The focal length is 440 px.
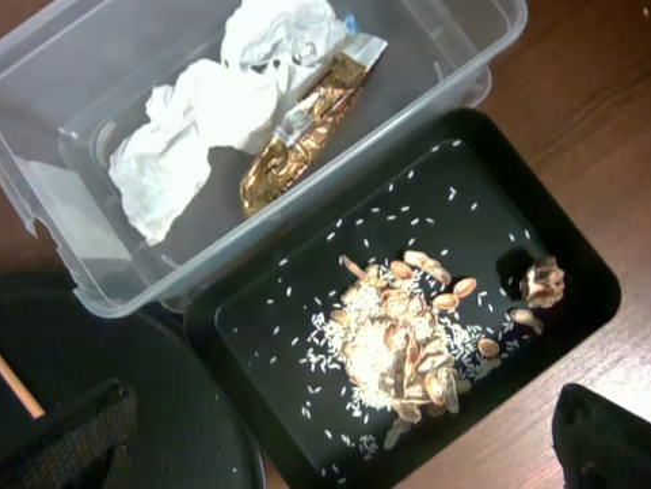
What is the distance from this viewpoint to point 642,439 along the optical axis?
6.7 cm

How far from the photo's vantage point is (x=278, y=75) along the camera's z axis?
34.8cm

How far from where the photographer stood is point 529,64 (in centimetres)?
36.0

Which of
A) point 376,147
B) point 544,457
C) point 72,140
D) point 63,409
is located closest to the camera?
point 63,409

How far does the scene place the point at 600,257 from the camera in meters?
0.297

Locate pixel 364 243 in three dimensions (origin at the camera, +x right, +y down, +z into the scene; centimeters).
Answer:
(3.1, -0.1, 35.0)

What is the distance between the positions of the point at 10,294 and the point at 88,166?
0.394 feet

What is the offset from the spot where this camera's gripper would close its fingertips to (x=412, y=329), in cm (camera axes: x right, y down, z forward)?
(6.3, 3.0, 23.9)

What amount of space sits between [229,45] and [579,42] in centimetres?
28.9

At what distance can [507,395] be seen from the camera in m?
0.317

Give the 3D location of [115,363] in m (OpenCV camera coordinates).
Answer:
(-0.166, 0.094, 0.354)

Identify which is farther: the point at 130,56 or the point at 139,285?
the point at 130,56

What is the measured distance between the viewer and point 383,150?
33.3 centimetres

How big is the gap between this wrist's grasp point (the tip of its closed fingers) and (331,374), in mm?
256

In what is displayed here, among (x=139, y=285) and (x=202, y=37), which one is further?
(x=202, y=37)

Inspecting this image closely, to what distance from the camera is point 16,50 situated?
0.928ft

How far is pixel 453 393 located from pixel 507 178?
16.9cm

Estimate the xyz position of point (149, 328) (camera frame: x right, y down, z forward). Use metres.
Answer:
(-0.139, 0.066, 0.354)

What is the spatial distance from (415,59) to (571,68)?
131 millimetres

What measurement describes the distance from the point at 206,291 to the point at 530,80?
315 mm

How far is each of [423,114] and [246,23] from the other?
0.161 metres

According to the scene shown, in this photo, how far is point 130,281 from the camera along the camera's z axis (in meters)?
0.309

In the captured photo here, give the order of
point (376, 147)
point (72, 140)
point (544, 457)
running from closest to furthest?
point (376, 147), point (544, 457), point (72, 140)

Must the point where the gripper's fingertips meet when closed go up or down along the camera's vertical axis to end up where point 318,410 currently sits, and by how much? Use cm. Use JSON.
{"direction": "down", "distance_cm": 9.4}

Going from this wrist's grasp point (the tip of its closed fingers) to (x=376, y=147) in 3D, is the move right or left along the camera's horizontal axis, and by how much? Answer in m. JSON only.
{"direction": "right", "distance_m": 0.031}

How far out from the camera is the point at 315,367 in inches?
13.52

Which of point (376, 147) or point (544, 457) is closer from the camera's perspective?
point (376, 147)
